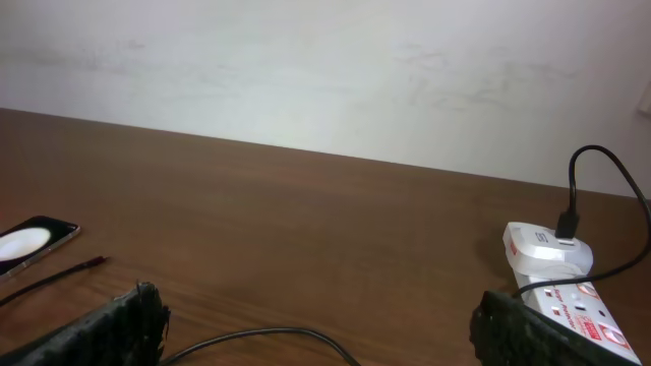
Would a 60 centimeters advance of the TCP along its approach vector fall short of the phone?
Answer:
No.
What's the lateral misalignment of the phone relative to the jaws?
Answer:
That's 33.6 centimeters to the left.
